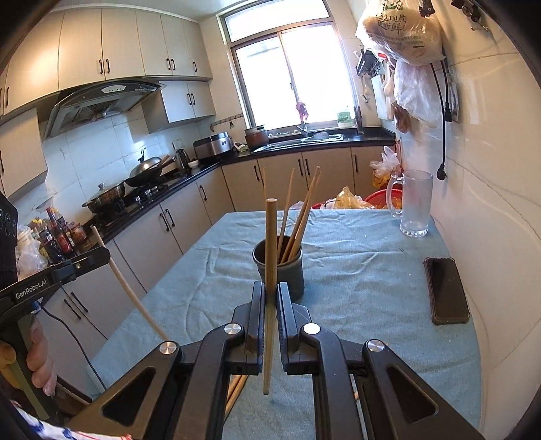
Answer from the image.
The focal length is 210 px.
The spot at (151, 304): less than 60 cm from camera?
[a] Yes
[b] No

a

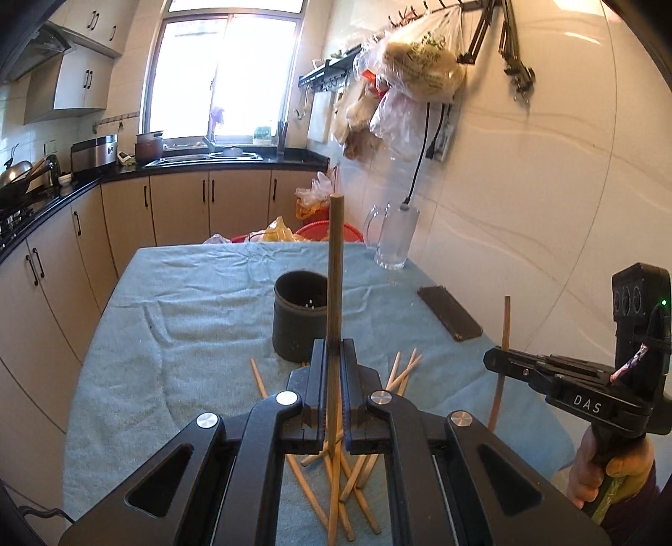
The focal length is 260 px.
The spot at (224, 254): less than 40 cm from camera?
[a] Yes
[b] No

b

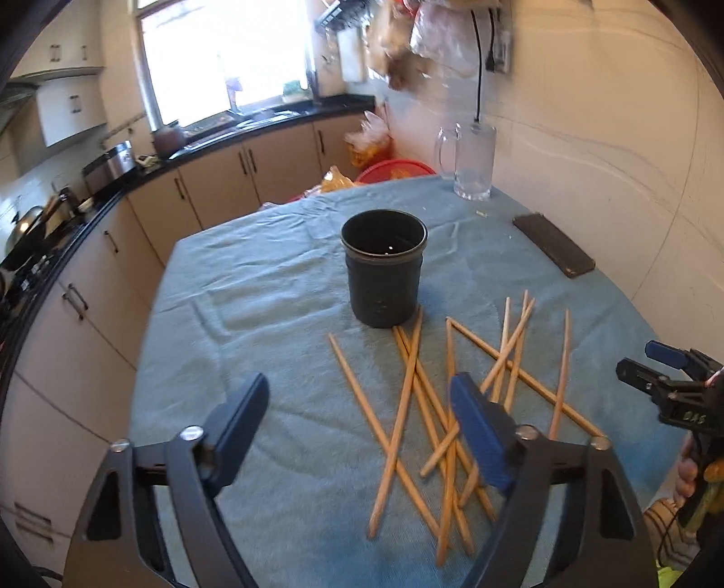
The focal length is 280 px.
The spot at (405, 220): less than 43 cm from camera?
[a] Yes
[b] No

a

